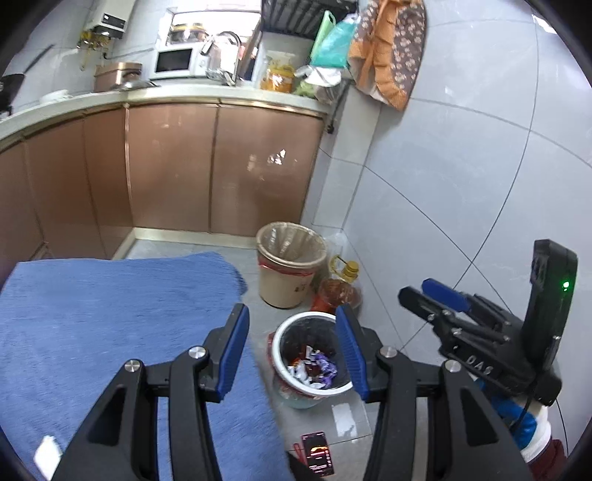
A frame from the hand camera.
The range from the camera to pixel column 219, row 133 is 83.5 cm.
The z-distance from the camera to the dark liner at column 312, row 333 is 64.5 cm.
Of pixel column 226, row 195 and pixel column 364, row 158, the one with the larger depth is pixel column 226, row 195.
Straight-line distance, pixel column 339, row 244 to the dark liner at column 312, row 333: 43.9 cm.
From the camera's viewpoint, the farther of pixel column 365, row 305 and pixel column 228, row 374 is pixel column 365, row 305.
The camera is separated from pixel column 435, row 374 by 6.5 cm.
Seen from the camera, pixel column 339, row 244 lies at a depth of 96.0 cm.
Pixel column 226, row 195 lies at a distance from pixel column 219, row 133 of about 29.6 cm.
